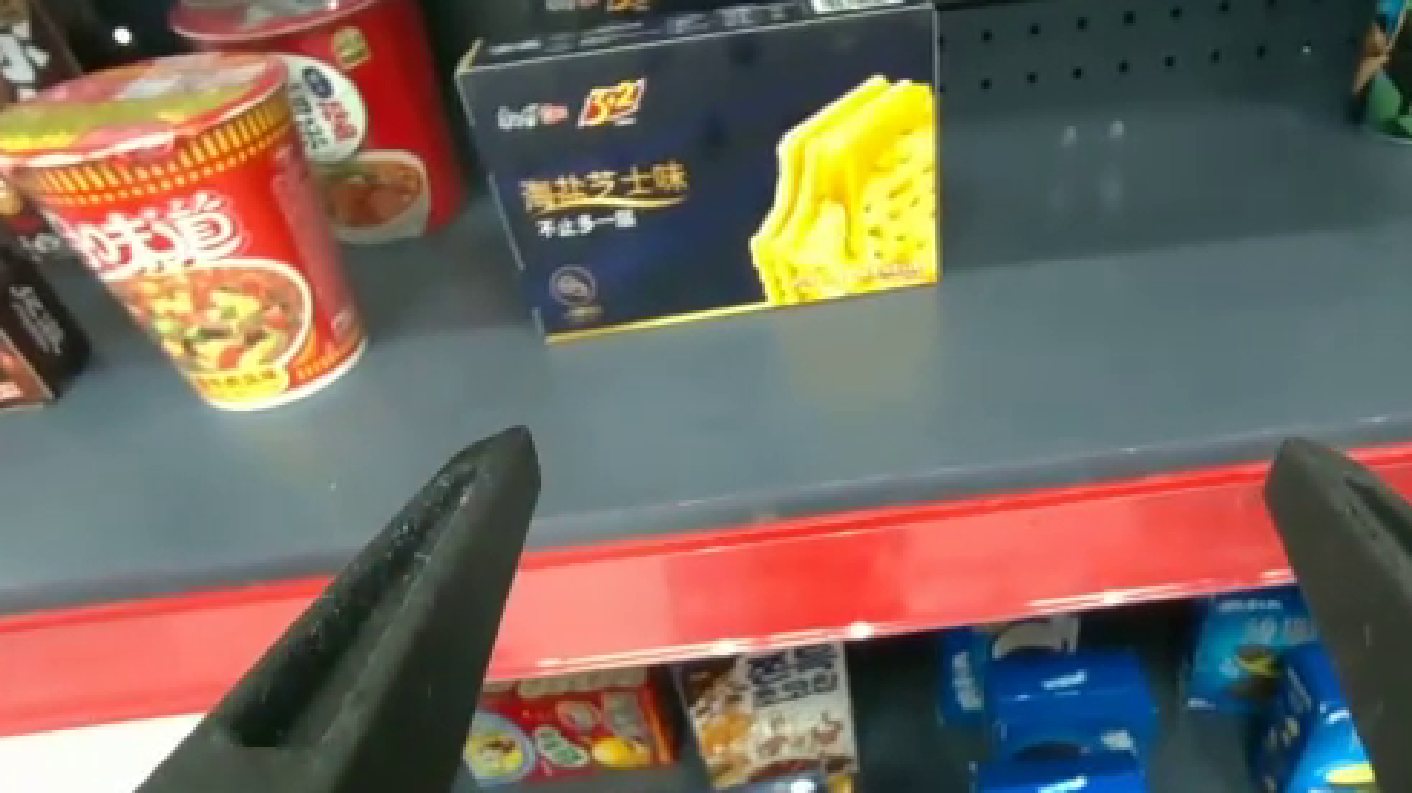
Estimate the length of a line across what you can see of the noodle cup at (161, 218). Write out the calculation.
True size ~ 11.3 cm
Endpoints: (116, 70), (218, 405)
Apparent size = sqrt((218 - 116)**2 + (405 - 70)**2) = 350 px
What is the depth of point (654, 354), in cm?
33.9
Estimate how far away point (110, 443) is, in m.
0.33
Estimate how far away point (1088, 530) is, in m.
0.28
